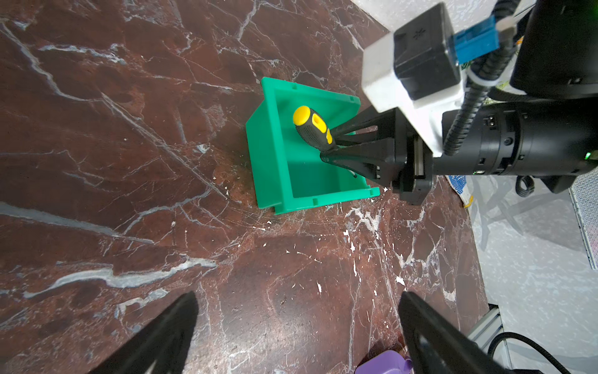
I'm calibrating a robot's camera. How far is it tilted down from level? 54°.
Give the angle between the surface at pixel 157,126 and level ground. 0°.
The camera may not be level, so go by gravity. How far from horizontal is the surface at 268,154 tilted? 81°.
